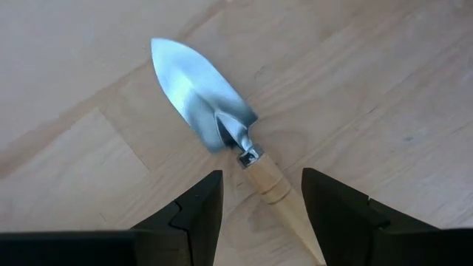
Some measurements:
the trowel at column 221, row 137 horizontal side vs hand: Left
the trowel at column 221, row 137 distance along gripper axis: 0.017m
